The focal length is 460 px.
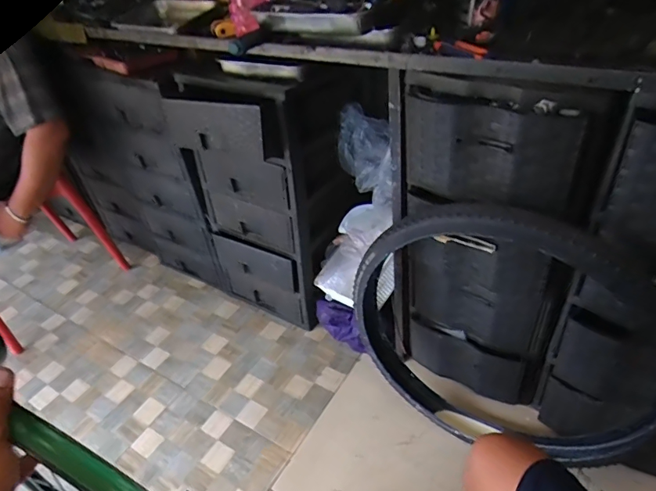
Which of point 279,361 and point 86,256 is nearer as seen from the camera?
point 279,361

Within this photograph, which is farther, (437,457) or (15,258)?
(15,258)

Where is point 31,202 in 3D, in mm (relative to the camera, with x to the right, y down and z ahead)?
(-879, -129, 1379)

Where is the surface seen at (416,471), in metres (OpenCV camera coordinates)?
(0.204, 0.525, 1.076)

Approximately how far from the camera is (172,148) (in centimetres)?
131.2

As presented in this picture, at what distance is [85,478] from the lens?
343 mm

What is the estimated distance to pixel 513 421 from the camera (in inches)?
47.25

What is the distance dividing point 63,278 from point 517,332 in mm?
1664

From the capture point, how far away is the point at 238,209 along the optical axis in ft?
4.456

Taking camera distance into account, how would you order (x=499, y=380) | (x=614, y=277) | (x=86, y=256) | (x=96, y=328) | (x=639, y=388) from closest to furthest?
(x=614, y=277), (x=639, y=388), (x=499, y=380), (x=96, y=328), (x=86, y=256)

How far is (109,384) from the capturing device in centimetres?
141.1

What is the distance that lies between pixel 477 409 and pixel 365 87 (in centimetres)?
92.0

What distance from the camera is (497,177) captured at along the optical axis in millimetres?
819

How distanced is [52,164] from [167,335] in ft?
2.108

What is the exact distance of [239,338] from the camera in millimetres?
1489

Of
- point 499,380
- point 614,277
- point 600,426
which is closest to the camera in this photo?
point 614,277

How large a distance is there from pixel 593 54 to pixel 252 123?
26.48 inches

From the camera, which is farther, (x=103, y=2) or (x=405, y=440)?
(x=103, y=2)

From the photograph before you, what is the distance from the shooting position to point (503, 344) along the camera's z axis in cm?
108.6

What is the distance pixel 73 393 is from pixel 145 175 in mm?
704

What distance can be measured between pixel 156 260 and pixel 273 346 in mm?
709

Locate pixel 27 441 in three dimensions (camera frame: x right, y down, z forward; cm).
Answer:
(-23.1, 15.1, 35.8)

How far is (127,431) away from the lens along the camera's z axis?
128.9cm
